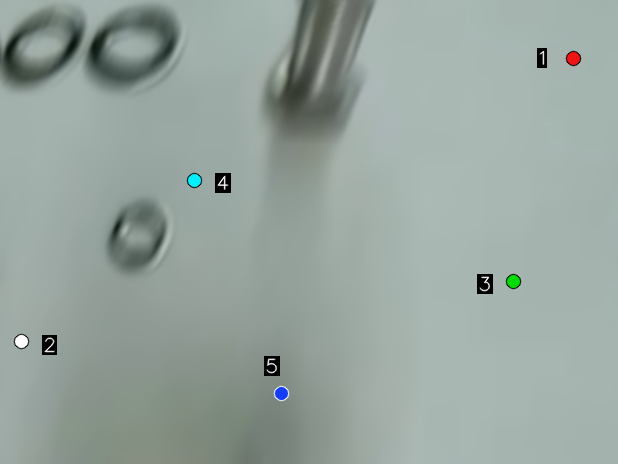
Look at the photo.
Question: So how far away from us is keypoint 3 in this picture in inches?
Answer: 6.2

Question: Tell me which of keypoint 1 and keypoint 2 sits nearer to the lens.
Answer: keypoint 2

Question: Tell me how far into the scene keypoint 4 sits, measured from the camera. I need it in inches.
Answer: 5.9

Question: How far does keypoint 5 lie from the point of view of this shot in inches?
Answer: 5.3

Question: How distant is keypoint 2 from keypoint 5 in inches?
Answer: 3.2

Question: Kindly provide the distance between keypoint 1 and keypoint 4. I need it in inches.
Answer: 7.4

